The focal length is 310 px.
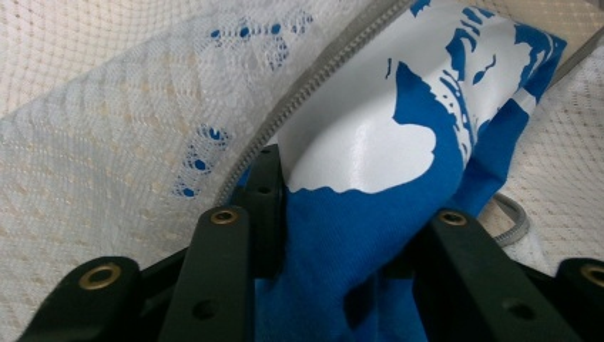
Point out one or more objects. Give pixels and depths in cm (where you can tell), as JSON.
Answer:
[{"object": "blue cloth", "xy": [399, 214], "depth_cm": 6.8}, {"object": "zipper", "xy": [308, 86]}]

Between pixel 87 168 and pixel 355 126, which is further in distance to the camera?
pixel 87 168

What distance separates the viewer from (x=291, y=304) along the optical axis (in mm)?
73

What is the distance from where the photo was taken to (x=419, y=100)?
7.6 cm

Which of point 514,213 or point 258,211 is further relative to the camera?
point 514,213

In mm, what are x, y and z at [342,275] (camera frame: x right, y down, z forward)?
(9, 22, 65)

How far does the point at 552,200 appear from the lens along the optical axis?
0.158m

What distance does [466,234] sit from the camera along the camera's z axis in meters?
0.069

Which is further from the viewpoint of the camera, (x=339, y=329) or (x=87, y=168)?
(x=87, y=168)

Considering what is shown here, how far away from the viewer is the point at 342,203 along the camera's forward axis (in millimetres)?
70

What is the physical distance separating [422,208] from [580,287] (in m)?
0.033

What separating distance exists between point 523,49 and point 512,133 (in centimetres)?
4.0

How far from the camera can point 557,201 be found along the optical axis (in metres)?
0.158

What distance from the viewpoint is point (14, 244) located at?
0.126 meters

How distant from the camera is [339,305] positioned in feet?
0.216

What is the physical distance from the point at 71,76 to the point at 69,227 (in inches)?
3.09

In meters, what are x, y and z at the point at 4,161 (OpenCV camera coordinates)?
(-0.124, -0.004, 0.128)
